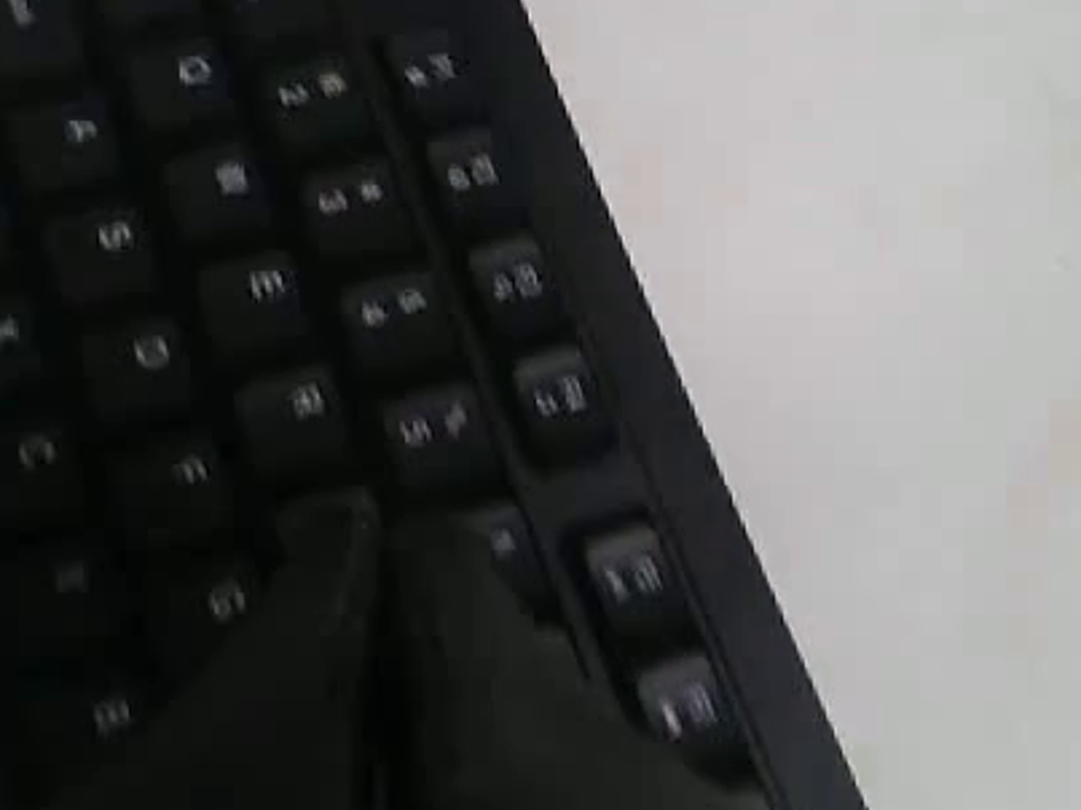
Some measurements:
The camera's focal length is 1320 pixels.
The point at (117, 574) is 2.0 cm above the table.
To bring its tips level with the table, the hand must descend 8.3 cm.
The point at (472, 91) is 2.3 cm above the table.
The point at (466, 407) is 2.3 cm above the table.
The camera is 20.6 cm above the table.
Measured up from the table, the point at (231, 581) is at 2.1 cm.
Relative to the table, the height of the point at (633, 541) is 2.4 cm.
